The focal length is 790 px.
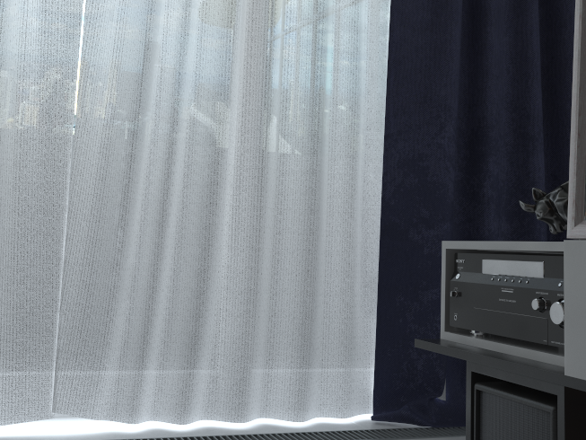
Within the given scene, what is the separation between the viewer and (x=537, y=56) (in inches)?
98.2

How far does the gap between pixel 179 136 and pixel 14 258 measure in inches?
20.6

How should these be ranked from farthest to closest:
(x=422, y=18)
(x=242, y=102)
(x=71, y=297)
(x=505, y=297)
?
(x=422, y=18) > (x=242, y=102) > (x=71, y=297) > (x=505, y=297)

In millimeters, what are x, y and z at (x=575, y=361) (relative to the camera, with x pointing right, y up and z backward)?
(388, -192, -1113)

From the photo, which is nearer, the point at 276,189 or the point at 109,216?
the point at 109,216

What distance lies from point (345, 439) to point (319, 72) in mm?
998

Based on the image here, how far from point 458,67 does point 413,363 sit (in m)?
0.90

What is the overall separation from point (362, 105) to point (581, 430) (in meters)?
1.41

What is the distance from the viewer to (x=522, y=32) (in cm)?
251

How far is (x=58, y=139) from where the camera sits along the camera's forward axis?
2.05 meters

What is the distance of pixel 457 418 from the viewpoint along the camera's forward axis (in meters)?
2.37

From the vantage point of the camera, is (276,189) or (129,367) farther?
(276,189)

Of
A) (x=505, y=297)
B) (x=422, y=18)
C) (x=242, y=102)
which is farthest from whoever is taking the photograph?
(x=422, y=18)

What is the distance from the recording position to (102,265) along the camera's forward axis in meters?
2.08

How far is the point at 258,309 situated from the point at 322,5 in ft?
2.91

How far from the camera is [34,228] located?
80.1 inches

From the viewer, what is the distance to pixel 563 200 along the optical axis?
1.55 m

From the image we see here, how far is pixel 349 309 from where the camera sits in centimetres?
232

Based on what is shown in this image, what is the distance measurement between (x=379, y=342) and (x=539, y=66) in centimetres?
101

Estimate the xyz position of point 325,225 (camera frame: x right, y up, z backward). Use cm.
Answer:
(9, -2, -233)

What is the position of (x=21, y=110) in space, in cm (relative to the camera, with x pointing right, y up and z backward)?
(-70, 29, -204)

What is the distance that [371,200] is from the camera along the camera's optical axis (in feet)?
7.85

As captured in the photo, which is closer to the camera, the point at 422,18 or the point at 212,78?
the point at 212,78
